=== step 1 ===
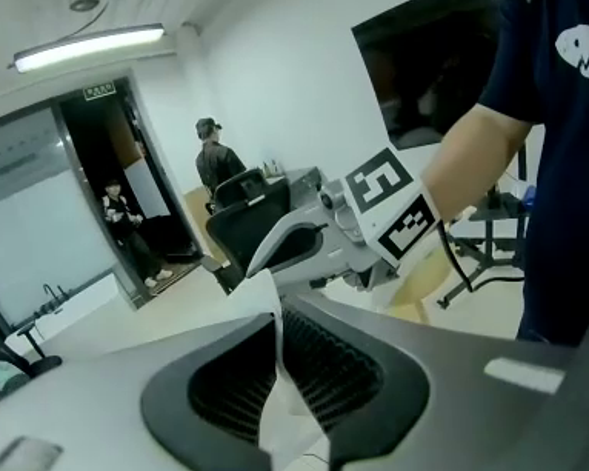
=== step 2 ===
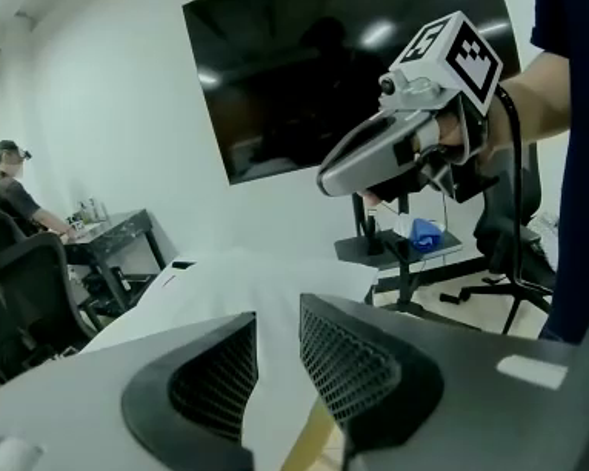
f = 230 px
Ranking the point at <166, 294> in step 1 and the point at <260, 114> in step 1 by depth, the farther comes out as the point at <166, 294> in step 1.
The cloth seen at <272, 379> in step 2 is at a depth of 31 cm.
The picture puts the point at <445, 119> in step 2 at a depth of 16 cm.
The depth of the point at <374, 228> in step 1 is 18 cm.
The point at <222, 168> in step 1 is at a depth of 182 cm.
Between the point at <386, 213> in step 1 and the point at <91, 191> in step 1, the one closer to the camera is the point at <386, 213> in step 1.
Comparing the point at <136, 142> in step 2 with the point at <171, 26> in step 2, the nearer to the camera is the point at <171, 26> in step 2.
